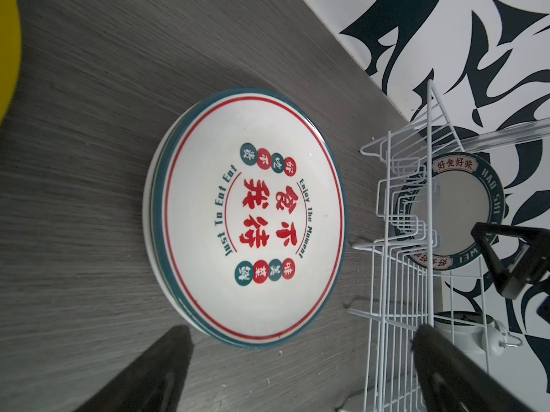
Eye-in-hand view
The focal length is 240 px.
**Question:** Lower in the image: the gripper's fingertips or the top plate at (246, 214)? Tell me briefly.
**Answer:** The gripper's fingertips are lower in the image.

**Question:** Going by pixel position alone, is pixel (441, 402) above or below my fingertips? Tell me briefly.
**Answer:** In the camera image, pixel (441, 402) is below the fingertips.

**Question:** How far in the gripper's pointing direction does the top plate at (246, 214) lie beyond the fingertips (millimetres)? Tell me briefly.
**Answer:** 121 millimetres or so.

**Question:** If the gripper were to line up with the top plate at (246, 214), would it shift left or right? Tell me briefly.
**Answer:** The top plate at (246, 214)? left.

